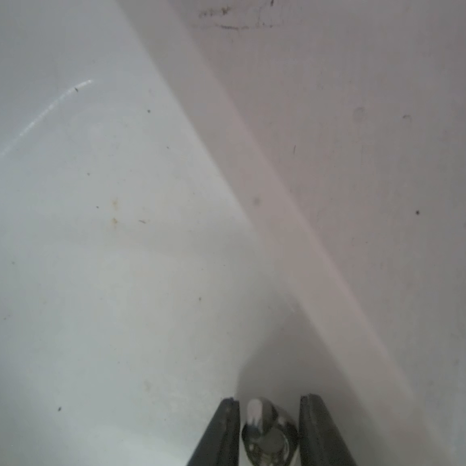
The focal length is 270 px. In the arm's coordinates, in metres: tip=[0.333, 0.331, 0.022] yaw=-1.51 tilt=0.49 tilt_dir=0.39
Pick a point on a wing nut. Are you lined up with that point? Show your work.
Wing nut: at (268, 437)
Where the gripper would land: (253, 404)
Error right in the picture ≈ 0.006 m
Error up in the picture ≈ -0.004 m
Picture right, in the arm's axes = (cos(yaw), sin(yaw)) = (cos(-1.51), sin(-1.51)) = (0.061, -0.998)
Picture up, in the arm's axes = (-sin(yaw), cos(yaw)) = (0.998, 0.061)
Move = error right × picture right + error up × picture up = 0.006 × (0.061, -0.998) + (-0.004) × (0.998, 0.061) = (-0.004, -0.006) m
Target = tip + move = (0.333, 0.331) + (-0.004, -0.006) = (0.329, 0.325) m
Distance to move = √((-0.004)² + (-0.006)²) = 0.007 m
Lined up (within 0.02 m)? 0.007 < 0.02, so yes
